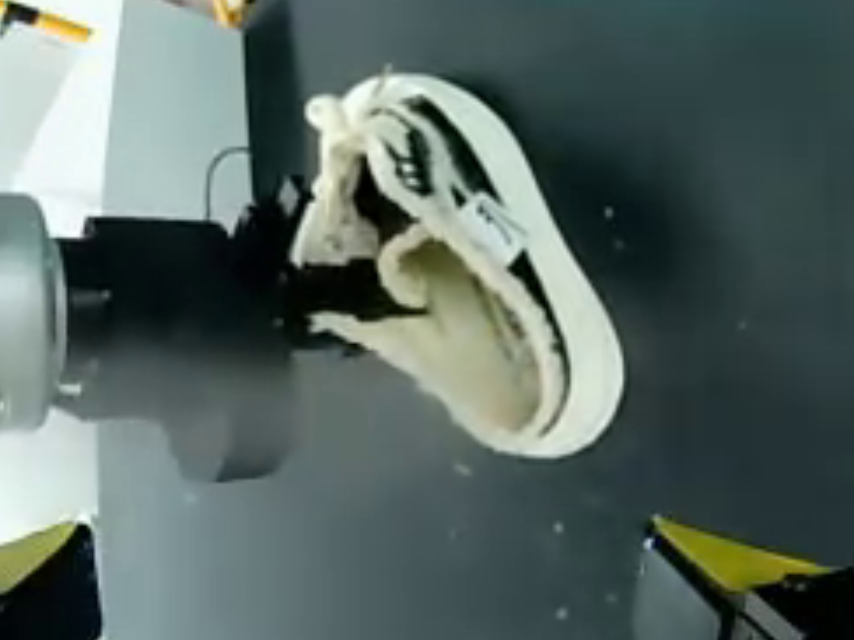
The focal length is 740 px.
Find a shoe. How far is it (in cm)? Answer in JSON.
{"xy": [495, 323], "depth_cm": 35.6}
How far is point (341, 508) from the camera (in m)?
0.461
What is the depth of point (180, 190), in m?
0.589
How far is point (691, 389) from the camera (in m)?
0.294
